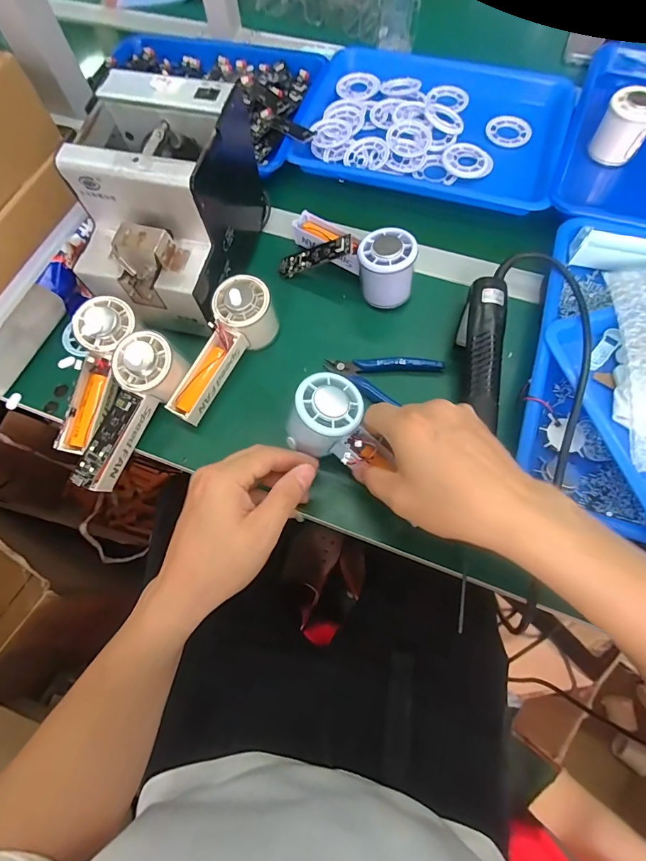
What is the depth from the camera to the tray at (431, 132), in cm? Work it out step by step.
Edges: (302, 103), (560, 154)
Actual size across the view: about 35.4 cm
Size in pixels = sqrt((560 - 302)^2 + (154 - 103)^2) = 263 px
Focal length: about 410 px
Depth = focal length * actual size / size in pixels = 410 * 35.4 / 263 = 55.2 cm
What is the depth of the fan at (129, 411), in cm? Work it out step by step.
Edges: (165, 337), (73, 483)
Actual size across the view: about 16.3 cm
Size in pixels = sqrt((165 - 73)^2 + (483 - 337)^2) = 173 px
Depth = focal length * actual size / size in pixels = 410 * 16.3 / 173 = 38.6 cm
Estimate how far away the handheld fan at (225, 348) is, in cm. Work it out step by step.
Edges: (259, 278), (194, 426)
Actual size across the view: about 16.3 cm
Size in pixels = sqrt((259 - 194)^2 + (426 - 278)^2) = 162 px
Depth = focal length * actual size / size in pixels = 410 * 16.3 / 162 = 41.3 cm
